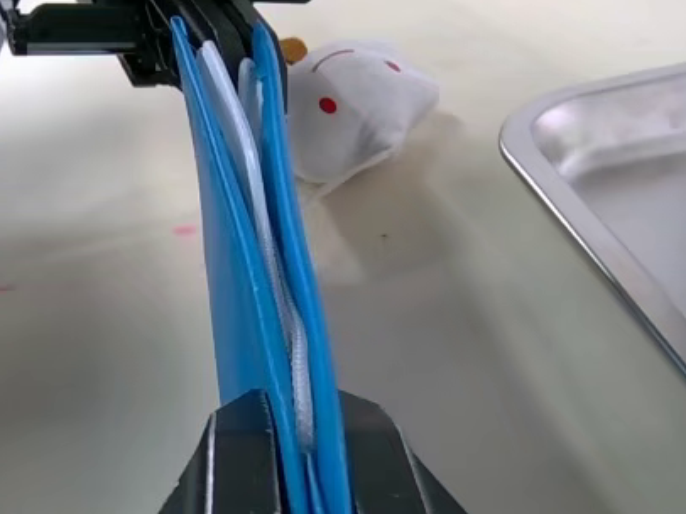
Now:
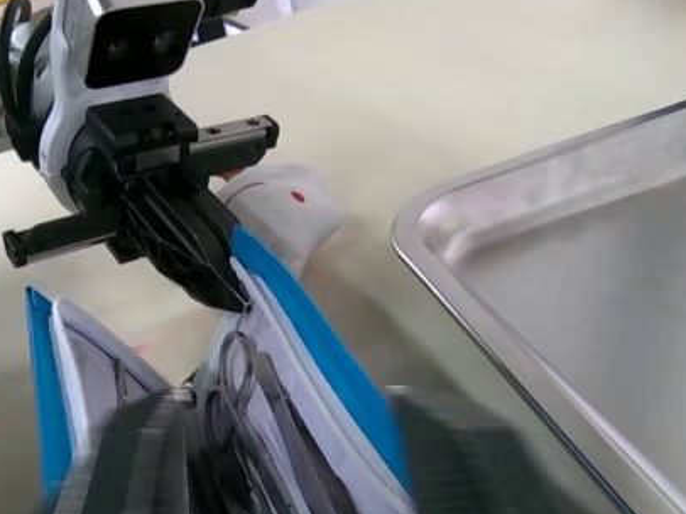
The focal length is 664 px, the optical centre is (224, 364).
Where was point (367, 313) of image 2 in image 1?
[454, 224]
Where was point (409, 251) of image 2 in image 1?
[521, 157]
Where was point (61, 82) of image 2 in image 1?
out of view
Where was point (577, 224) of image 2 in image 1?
out of view
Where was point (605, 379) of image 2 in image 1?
out of view
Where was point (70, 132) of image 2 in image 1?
out of view
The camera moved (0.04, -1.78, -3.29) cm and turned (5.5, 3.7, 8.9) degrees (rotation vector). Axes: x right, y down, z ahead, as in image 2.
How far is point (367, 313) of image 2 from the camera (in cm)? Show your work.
Match in image 1: (454, 224)
Lens distortion: small
Without the rotation = (454, 224) rotated by (-5.5, -3.7, -8.9) degrees = (385, 262)
Disparity in y = 262 - 313 = -51 px
Pixels from centre = 262 - 364 = -102 px
Depth = (focal length × move down - pixels from centre × move ahead) / disparity = (664 × (-1.78) - (-102) × (-3.29)) / (-51) = (-1181.92 - 335.58) / (-51) = -1517.5 / (-51) = 29.8 cm
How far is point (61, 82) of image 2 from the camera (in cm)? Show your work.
Match in image 1: out of view, so can't triangulate
Estimated depth ≈ 24.9 cm
